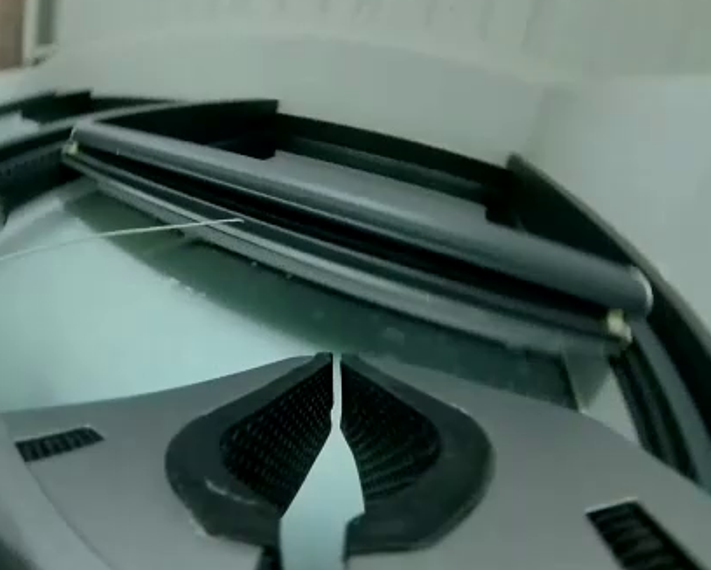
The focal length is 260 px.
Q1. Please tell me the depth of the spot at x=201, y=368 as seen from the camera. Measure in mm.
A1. approximately 183 millimetres

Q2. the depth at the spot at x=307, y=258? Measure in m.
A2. approximately 0.224 metres

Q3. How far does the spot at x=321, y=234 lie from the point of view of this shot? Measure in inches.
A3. approximately 8.2 inches

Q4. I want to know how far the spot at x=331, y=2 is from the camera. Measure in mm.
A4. approximately 556 millimetres

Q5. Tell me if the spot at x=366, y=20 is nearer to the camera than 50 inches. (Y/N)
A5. Y

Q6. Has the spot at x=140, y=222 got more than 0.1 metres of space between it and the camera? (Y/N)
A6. Y

